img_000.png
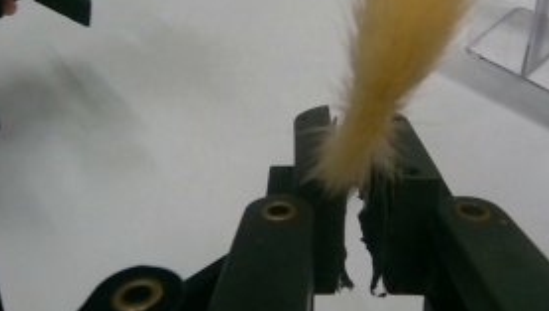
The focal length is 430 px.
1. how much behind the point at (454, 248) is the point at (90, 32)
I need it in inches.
Around 13.5 in
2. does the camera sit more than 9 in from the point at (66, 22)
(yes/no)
Yes
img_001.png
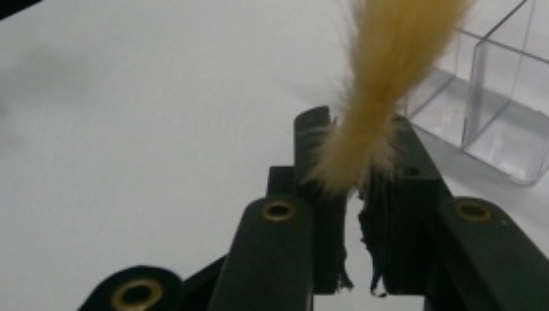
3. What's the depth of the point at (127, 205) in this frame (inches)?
Around 11.4 in
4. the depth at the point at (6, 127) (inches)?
Around 14.7 in
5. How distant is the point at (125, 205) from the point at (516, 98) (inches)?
Around 9.4 in
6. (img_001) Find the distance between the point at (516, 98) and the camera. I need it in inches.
Around 7.6 in
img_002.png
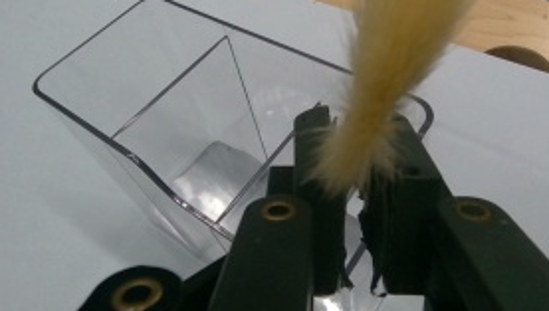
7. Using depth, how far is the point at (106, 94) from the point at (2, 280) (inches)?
Around 4.9 in
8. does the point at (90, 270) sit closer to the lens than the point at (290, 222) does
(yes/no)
No
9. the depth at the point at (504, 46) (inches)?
Around 11.3 in
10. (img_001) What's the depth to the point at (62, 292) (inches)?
Around 10.2 in
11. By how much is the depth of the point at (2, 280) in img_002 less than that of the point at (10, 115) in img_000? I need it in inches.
5.0 in
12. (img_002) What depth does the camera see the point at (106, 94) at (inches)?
Around 7.1 in
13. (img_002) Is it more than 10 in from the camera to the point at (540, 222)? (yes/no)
No
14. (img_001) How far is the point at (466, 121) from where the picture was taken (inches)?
Around 9.1 in
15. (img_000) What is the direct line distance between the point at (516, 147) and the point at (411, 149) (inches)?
Around 6.6 in
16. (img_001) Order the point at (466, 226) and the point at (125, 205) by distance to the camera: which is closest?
The point at (466, 226)
